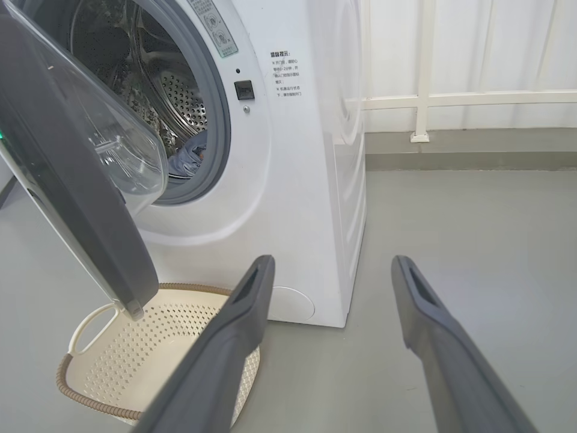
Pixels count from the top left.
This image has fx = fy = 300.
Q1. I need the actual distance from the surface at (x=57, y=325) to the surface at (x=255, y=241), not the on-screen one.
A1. 590 mm

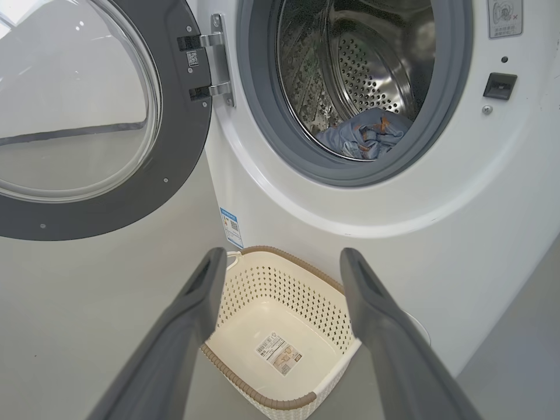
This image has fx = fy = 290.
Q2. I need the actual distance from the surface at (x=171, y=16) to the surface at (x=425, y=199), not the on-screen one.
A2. 405 mm

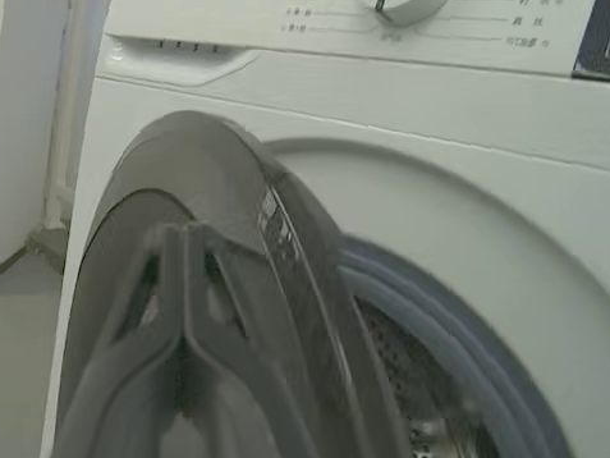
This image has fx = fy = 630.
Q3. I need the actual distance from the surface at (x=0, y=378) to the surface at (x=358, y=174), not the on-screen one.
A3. 1159 mm

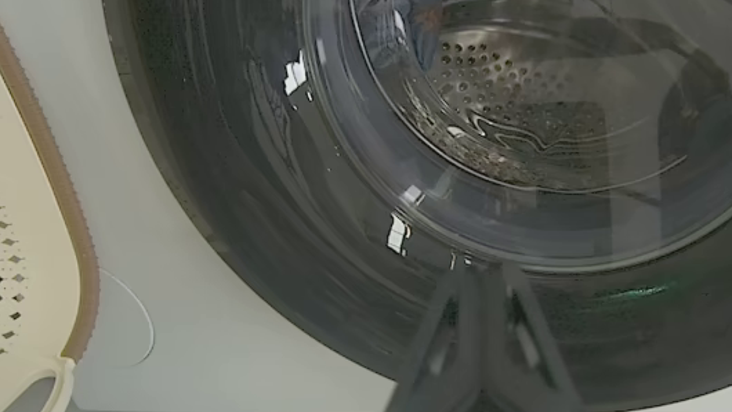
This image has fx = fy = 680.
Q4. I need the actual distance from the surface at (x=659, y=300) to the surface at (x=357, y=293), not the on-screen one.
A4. 179 mm

